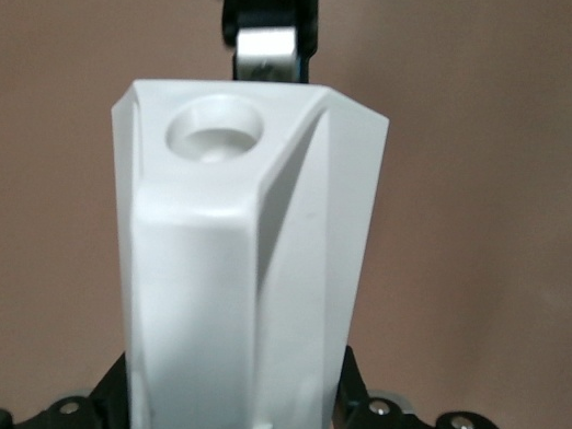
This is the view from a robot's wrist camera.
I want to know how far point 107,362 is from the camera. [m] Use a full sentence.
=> Along the camera's viewing axis, point 107,362 is 0.55m out.
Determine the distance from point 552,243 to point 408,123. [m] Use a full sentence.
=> A straight line from point 552,243 to point 408,123 would be 0.26m long.
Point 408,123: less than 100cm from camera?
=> yes
